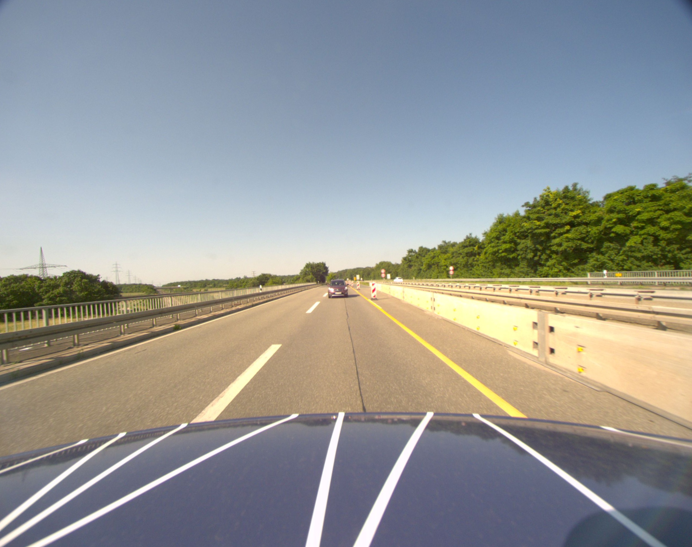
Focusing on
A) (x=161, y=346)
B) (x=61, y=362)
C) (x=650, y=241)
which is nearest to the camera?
(x=61, y=362)

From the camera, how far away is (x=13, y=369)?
4.99 metres

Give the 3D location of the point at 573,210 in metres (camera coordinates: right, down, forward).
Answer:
(23.01, -6.26, 27.24)

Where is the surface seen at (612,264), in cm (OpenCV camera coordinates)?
(2417, -76, 2425)

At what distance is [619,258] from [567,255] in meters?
4.43

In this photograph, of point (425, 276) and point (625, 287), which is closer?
point (625, 287)

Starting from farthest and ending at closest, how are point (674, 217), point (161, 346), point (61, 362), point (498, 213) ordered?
point (498, 213) → point (674, 217) → point (161, 346) → point (61, 362)

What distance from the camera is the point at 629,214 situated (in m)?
22.7

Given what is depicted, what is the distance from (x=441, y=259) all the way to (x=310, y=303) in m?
47.1

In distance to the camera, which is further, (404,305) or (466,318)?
(404,305)

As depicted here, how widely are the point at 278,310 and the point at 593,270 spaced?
29.3 m

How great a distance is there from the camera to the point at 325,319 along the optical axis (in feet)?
35.0

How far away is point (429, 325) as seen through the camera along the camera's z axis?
348 inches

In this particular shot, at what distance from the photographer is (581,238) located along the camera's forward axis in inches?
1056

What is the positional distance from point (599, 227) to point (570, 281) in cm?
540

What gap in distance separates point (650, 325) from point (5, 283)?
122516 mm

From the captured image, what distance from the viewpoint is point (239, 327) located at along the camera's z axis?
9448 mm

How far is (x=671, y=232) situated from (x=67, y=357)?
114 feet

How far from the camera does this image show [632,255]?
22.7 m

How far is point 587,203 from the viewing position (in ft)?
94.0

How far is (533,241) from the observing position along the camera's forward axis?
3095cm

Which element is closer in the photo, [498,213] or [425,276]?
[498,213]

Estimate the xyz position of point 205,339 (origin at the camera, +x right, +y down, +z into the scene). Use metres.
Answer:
(-4.21, 1.98, 7.68)
